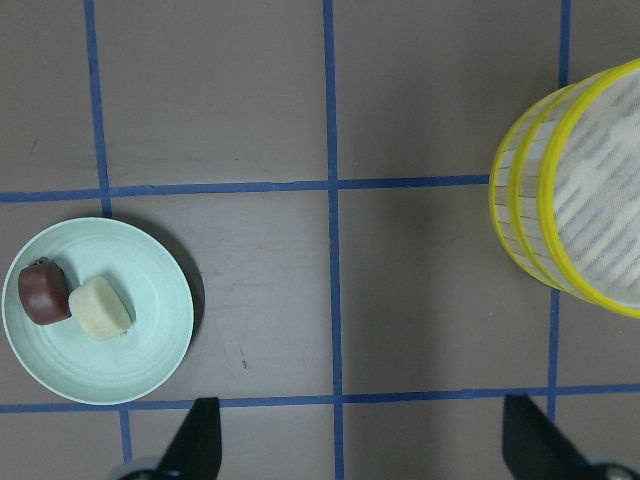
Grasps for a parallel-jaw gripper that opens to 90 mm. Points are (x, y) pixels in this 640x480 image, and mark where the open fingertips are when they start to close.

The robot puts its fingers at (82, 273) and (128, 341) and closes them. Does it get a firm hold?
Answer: Yes

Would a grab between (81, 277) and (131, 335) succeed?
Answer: Yes

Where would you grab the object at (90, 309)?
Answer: [[84, 270], [124, 343]]

